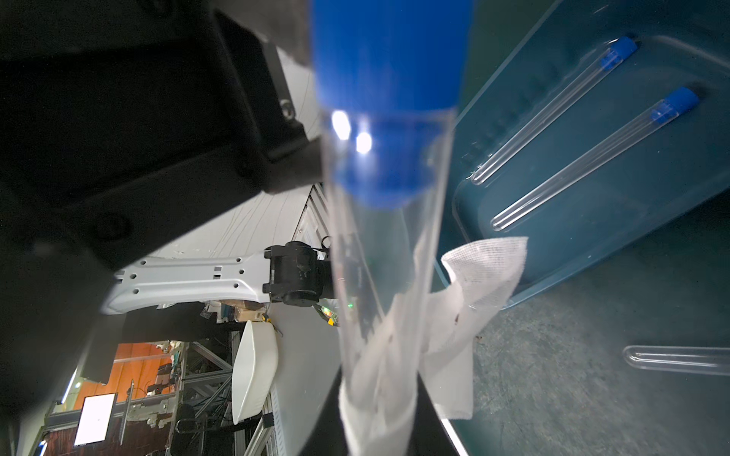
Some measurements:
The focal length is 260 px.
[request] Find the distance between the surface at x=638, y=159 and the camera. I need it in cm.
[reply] I'd say 19.5 cm.
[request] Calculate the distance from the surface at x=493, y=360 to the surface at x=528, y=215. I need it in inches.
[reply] 5.4 in
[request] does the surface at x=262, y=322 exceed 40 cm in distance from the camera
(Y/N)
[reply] Y
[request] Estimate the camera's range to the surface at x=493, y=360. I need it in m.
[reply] It's 0.254 m away.
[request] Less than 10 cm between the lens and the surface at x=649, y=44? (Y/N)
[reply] N
